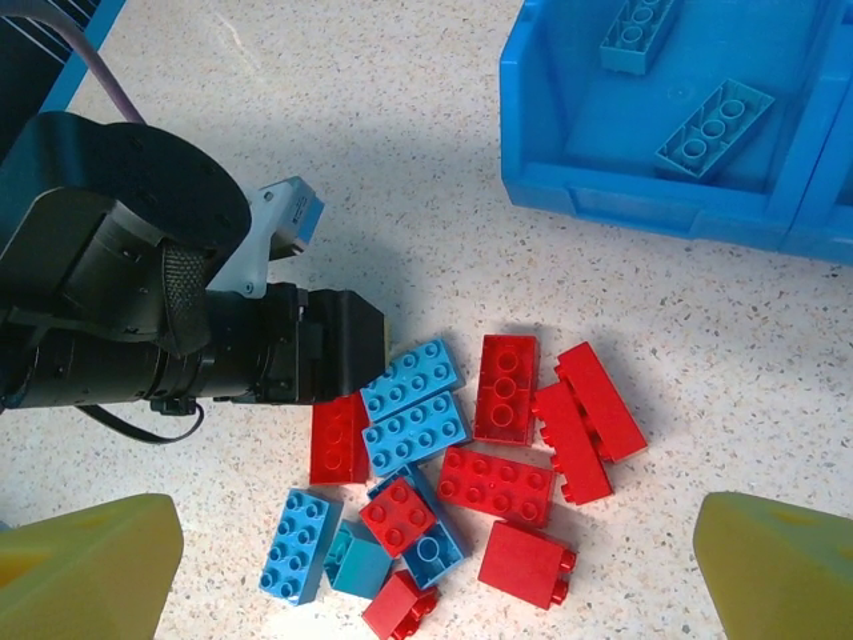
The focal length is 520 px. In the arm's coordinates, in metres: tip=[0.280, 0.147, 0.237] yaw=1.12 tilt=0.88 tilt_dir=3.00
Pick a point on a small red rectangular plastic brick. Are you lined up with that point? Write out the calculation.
Small red rectangular plastic brick: at (511, 356)
Where the gripper would land if lowered straight down: (574, 522)
Gap right in the image ~ -0.026 m
Gap up in the image ~ 0.094 m
Image right, in the arm's axes = (cos(yaw), sin(yaw)) = (cos(1.12), sin(1.12)) = (0.436, 0.900)
Image up, in the arm's axes = (-sin(yaw), cos(yaw)) = (-0.900, 0.436)
Move = gap right * image right + gap up * image up = -0.026 * (0.436, 0.900) + 0.094 * (-0.900, 0.436) = (-0.096, 0.018) m
New position = tip + move = (0.280, 0.147) + (-0.096, 0.018) = (0.184, 0.165) m
Length of the move = sqrt((-0.096)**2 + 0.018**2) = 0.098 m
Lined up (within 0.02 m)? 0.098 >= 0.02, so no
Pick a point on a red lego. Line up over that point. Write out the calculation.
Red lego: at (484, 483)
Where the gripper would land if lowered straight down: (574, 522)
Gap right in the image ~ -0.046 m
Gap up in the image ~ 0.022 m
Image right, in the arm's axes = (cos(yaw), sin(yaw)) = (cos(1.12), sin(1.12)) = (0.436, 0.900)
Image up, in the arm's axes = (-sin(yaw), cos(yaw)) = (-0.900, 0.436)
Move = gap right * image right + gap up * image up = -0.046 * (0.436, 0.900) + 0.022 * (-0.900, 0.436) = (-0.040, -0.032) m
New position = tip + move = (0.280, 0.147) + (-0.040, -0.032) = (0.240, 0.115) m
Length of the move = sqrt((-0.040)**2 + (-0.032)**2) = 0.051 m
Lined up already (within 0.02 m)? 0.051 >= 0.02, so no
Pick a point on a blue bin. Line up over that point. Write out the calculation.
Blue bin: at (588, 127)
Where the gripper would land if lowered straight down: (574, 522)
Gap right in the image ~ 0.036 m
Gap up in the image ~ 0.258 m
Image right, in the arm's axes = (cos(yaw), sin(yaw)) = (cos(1.12), sin(1.12)) = (0.436, 0.900)
Image up, in the arm's axes = (-sin(yaw), cos(yaw)) = (-0.900, 0.436)
Move = gap right * image right + gap up * image up = 0.036 * (0.436, 0.900) + 0.258 * (-0.900, 0.436) = (-0.217, 0.145) m
New position = tip + move = (0.280, 0.147) + (-0.217, 0.145) = (0.063, 0.292) m
Length of the move = sqrt((-0.217)**2 + 0.145**2) = 0.261 m
Lined up already (within 0.02 m)? 0.261 >= 0.02, so no
